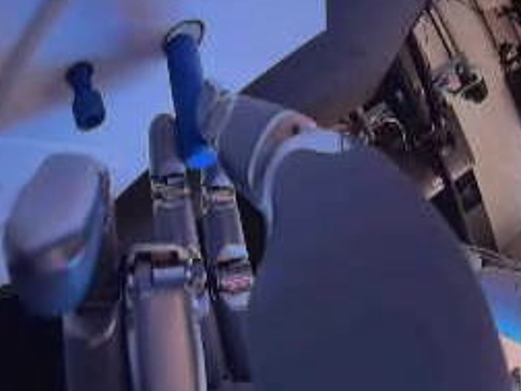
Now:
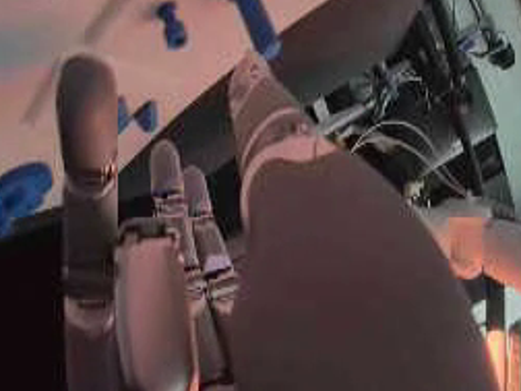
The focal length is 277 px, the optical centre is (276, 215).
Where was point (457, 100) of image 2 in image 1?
[439, 141]
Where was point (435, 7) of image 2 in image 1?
[411, 46]
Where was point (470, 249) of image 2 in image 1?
hidden
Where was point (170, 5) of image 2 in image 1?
[83, 65]
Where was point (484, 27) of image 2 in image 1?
[458, 64]
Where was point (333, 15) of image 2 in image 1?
[306, 64]
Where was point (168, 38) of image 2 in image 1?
[79, 114]
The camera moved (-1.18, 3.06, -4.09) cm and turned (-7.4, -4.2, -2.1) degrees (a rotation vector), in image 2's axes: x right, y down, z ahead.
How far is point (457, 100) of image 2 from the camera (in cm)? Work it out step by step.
In image 1: (439, 141)
Lens distortion: too large to triangulate
Depth ≈ 52.8 cm
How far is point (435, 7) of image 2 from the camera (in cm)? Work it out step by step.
In image 1: (411, 46)
Lens distortion: too large to triangulate
Depth ≈ 51.7 cm
